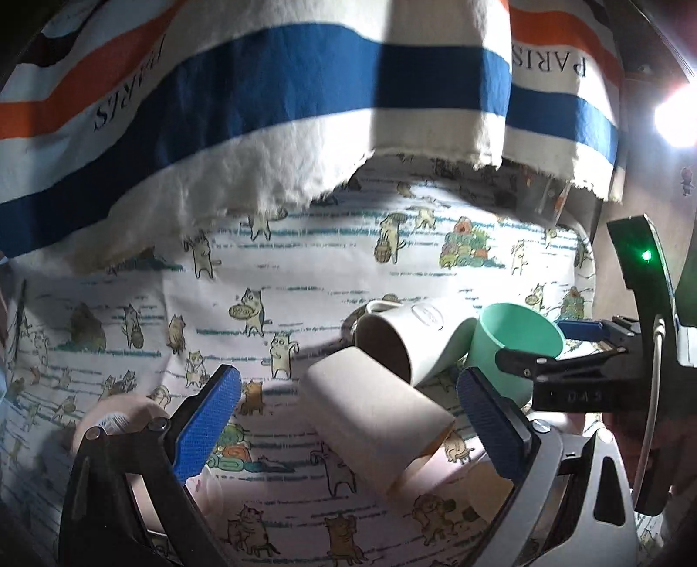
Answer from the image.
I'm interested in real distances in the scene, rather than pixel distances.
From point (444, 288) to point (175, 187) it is 0.29 m.
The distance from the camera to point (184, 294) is 0.25 m.
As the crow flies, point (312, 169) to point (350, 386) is 0.14 m.
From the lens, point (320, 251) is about 0.27 m away.
